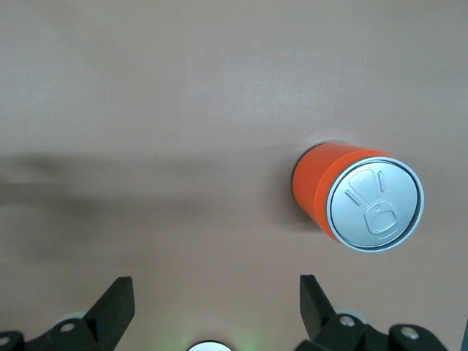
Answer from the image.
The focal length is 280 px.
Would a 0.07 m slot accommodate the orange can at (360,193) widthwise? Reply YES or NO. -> NO
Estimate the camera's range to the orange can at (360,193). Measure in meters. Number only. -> 0.453
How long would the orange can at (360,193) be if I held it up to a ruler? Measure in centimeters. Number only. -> 25.1
